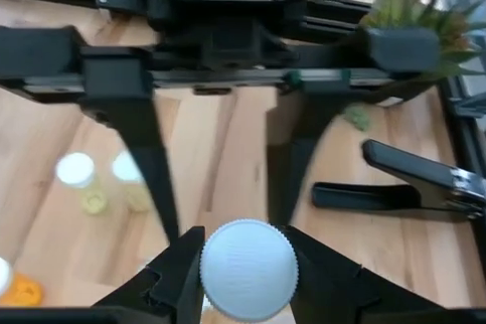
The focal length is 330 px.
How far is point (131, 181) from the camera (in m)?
0.235
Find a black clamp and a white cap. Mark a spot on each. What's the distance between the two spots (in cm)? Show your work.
Black clamp: pixel (447, 192), depth ≈ 25.2 cm
White cap: pixel (249, 258), depth ≈ 8.5 cm
Gap across the image ≈ 17.2 cm
Depth gap = 25.2 - 8.5 = 16.7 cm
Straight-line distance = √(gap across the image² + depth gap²) = √(17.2² + 16.7²) = 24.0 cm
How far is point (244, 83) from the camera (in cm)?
15.0
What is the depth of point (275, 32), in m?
0.134
